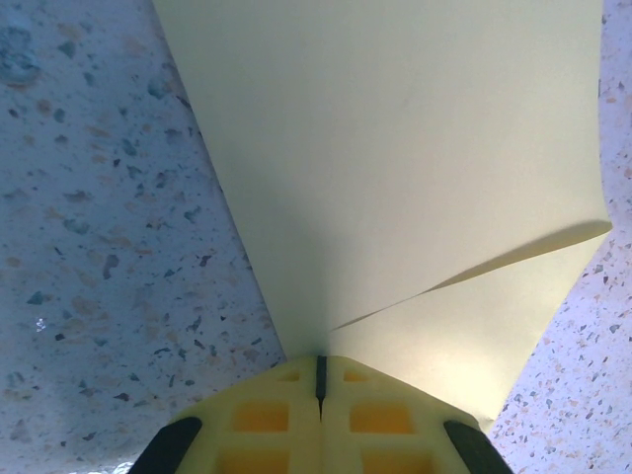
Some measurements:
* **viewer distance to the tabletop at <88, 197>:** 7 cm.
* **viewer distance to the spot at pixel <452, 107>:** 8 cm.
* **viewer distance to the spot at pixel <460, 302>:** 10 cm.
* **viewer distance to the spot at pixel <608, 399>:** 14 cm.
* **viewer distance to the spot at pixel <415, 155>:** 9 cm.
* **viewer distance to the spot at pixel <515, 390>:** 12 cm.
